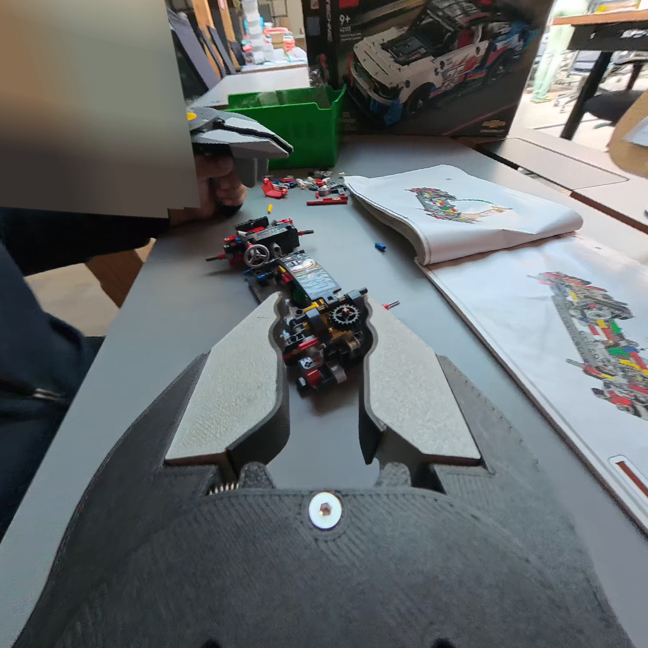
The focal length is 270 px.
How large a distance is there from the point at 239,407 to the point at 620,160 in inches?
17.27

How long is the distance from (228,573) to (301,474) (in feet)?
0.429

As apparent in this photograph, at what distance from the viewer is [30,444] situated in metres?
0.216

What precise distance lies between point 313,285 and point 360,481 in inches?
5.41

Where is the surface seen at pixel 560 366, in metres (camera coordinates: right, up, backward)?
(0.171, -0.030, -0.196)

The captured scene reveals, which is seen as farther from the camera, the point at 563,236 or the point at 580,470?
the point at 563,236

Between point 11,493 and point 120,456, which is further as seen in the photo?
point 11,493

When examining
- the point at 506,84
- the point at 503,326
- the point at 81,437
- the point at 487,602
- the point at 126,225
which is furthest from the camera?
the point at 506,84

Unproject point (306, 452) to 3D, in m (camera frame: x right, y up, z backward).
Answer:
(-0.011, -0.081, -0.171)

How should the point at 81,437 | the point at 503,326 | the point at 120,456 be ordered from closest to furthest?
the point at 120,456 < the point at 81,437 < the point at 503,326

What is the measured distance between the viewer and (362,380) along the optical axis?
8.5cm

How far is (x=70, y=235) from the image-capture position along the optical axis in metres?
0.360

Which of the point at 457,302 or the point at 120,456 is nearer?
the point at 120,456

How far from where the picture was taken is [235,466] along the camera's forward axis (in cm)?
6.4

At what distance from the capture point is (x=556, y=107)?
10.288 feet

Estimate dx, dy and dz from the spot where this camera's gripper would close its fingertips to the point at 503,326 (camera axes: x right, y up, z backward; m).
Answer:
(0.150, -0.016, -0.073)

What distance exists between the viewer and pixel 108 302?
1479mm

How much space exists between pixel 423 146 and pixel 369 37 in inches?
9.24

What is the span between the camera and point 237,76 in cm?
121.9

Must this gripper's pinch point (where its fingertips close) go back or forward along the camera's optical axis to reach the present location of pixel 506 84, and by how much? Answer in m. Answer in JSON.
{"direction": "forward", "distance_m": 0.366}

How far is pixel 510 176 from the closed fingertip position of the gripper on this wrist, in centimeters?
46.5

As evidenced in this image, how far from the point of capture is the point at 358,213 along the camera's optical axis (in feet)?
1.283

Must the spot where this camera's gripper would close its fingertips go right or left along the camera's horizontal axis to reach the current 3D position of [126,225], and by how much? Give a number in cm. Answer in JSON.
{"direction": "left", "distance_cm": 27.2}

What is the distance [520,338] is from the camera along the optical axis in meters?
0.216

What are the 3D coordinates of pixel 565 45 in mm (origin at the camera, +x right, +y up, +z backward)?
(2612, 3018, -2941)

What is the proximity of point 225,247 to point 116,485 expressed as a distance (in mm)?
284

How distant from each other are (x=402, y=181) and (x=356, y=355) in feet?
1.188
